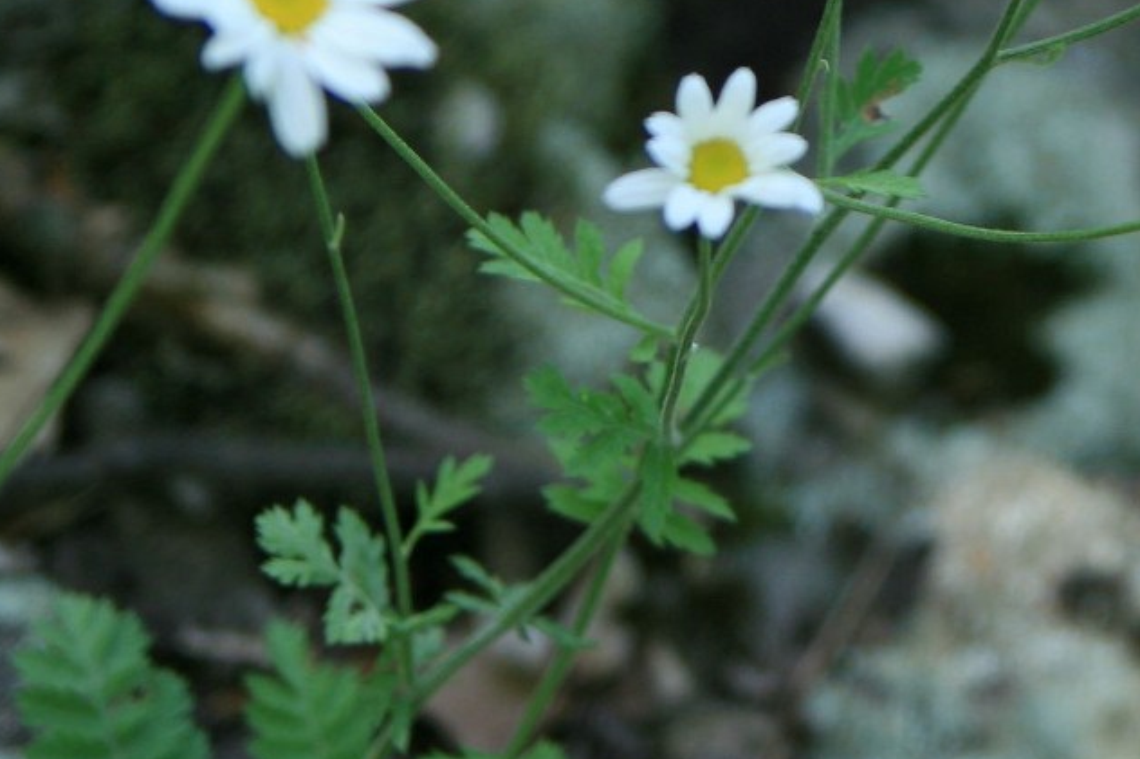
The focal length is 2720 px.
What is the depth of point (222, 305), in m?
0.465
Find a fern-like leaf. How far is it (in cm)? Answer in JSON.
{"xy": [309, 736], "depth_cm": 37.3}
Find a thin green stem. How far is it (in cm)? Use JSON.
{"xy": [367, 406], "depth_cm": 32.9}
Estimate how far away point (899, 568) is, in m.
0.491
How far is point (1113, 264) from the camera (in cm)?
55.4
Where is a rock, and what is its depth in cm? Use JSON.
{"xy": [879, 330], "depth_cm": 51.9}
